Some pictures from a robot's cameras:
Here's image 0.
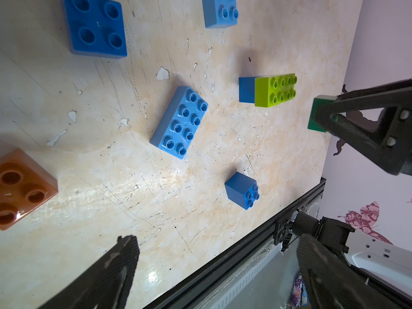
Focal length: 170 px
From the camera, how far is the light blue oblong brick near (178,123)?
Approximately 16.9 centimeters
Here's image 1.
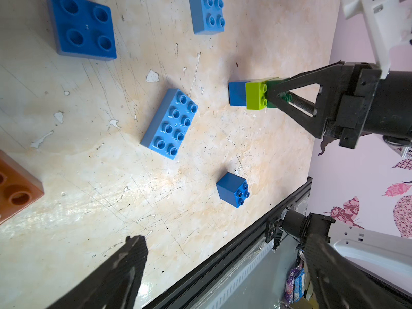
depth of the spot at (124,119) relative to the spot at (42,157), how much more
Approximately 3.0 centimeters
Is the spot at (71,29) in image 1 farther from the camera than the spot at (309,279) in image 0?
Yes
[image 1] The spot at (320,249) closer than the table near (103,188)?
Yes
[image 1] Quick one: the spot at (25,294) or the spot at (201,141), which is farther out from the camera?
The spot at (201,141)
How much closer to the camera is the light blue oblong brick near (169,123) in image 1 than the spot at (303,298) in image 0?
56.1 centimeters
